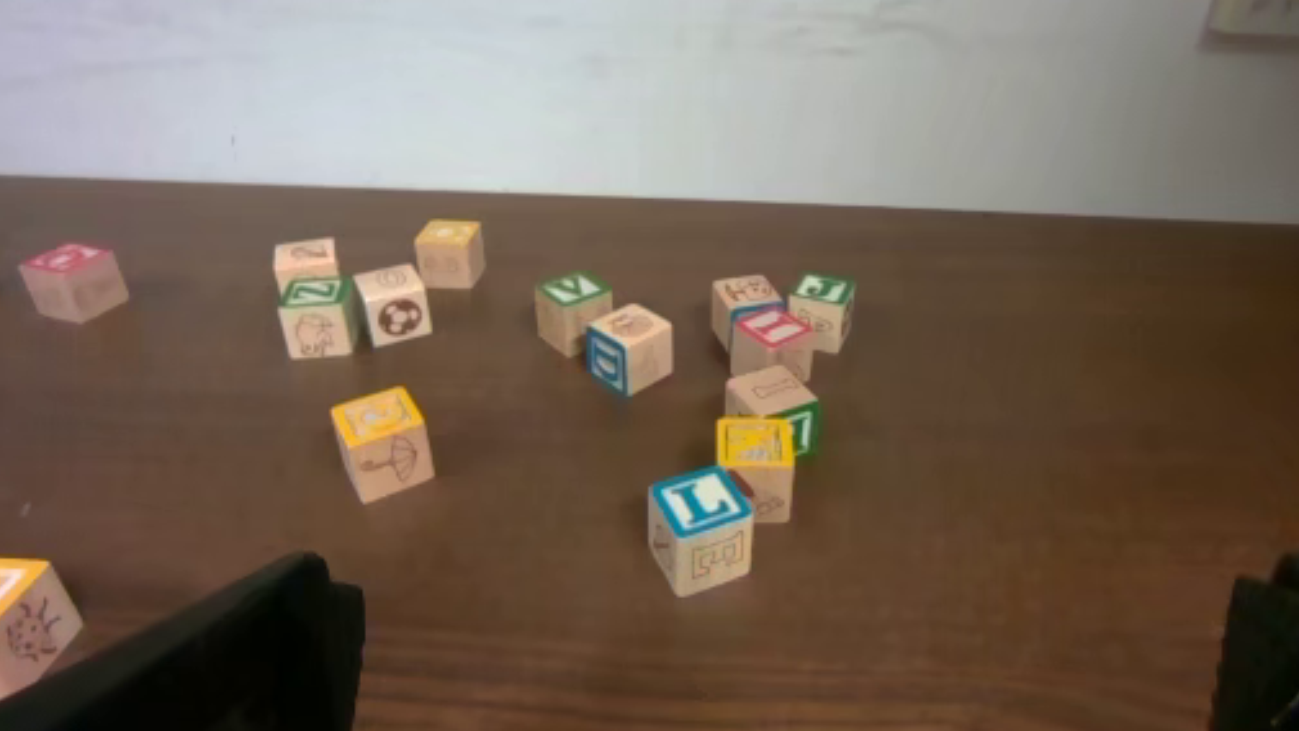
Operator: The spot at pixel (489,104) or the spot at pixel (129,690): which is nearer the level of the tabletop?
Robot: Of the spot at pixel (489,104) and the spot at pixel (129,690), the spot at pixel (489,104) is lower.
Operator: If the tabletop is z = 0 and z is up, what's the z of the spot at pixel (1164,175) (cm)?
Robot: Relative to the tabletop, the height of the spot at pixel (1164,175) is 3.5 cm.
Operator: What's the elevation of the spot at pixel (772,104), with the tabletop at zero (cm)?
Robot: Relative to the tabletop, the height of the spot at pixel (772,104) is 7.5 cm.
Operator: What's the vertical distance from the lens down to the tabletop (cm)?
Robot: The lens's height over the tabletop is 24.7 cm.
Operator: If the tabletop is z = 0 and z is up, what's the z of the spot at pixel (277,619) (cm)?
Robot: Relative to the tabletop, the height of the spot at pixel (277,619) is 17.8 cm.
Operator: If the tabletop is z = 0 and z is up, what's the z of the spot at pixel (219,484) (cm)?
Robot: The spot at pixel (219,484) is 0.0 cm above the tabletop.
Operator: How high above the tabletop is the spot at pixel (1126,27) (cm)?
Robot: The spot at pixel (1126,27) is 14.0 cm above the tabletop.
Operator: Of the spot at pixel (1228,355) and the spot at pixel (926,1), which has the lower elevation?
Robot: The one that's lower is the spot at pixel (1228,355).
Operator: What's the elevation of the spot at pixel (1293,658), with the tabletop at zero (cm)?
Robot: Relative to the tabletop, the height of the spot at pixel (1293,658) is 17.8 cm.
